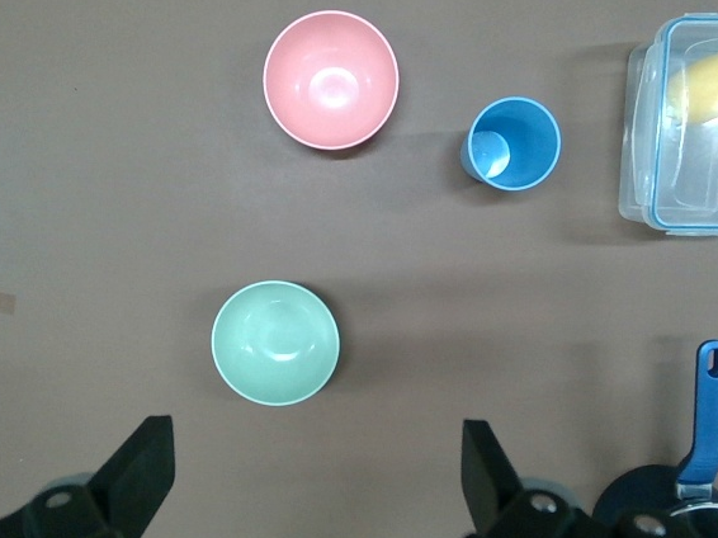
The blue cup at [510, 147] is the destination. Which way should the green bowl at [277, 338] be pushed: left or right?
right
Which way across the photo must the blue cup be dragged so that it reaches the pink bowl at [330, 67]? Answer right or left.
left
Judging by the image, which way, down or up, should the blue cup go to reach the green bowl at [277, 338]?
down
